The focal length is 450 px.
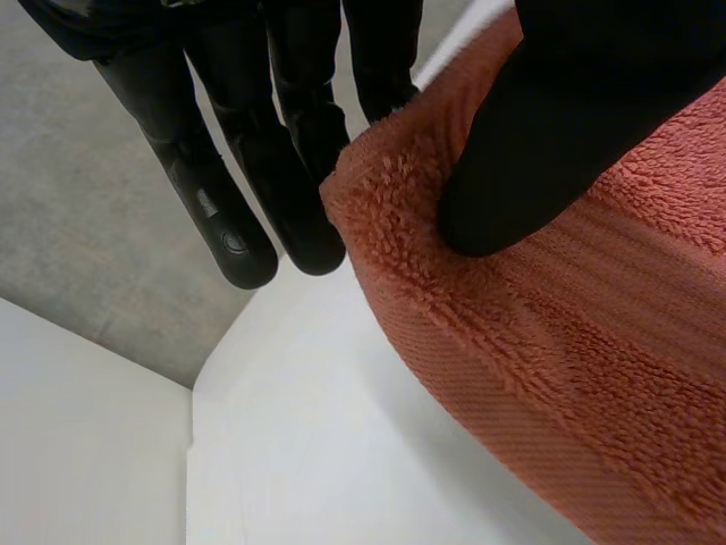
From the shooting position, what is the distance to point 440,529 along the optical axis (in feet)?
0.647

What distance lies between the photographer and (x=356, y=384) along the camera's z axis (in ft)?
1.018

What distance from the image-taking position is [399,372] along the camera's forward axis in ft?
0.925

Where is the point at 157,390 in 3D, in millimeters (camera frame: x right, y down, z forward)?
(-267, 147, 572)

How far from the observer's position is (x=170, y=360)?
2.080 feet

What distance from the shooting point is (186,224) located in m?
0.594

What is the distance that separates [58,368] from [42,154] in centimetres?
24.9

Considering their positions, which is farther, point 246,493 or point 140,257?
point 140,257

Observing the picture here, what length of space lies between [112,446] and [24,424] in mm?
76

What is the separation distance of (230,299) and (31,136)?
0.303 metres

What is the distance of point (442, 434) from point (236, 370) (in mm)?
346

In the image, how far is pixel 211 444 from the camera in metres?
0.450

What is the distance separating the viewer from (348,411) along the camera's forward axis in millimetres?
299

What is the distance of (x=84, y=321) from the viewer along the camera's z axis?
1.907ft

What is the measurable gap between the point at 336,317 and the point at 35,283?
41.7 cm

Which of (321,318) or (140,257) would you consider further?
(140,257)

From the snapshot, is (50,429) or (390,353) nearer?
(390,353)

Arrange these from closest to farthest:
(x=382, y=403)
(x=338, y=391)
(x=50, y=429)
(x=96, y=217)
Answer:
1. (x=382, y=403)
2. (x=338, y=391)
3. (x=50, y=429)
4. (x=96, y=217)

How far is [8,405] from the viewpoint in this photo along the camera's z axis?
15.15 inches

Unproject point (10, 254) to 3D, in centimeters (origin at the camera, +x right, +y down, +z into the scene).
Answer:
(-42.6, -2.6, 53.3)

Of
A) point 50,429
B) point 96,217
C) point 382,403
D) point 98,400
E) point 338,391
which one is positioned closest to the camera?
point 382,403

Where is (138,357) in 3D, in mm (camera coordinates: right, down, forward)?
(-314, 112, 617)

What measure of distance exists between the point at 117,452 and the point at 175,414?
0.125 meters
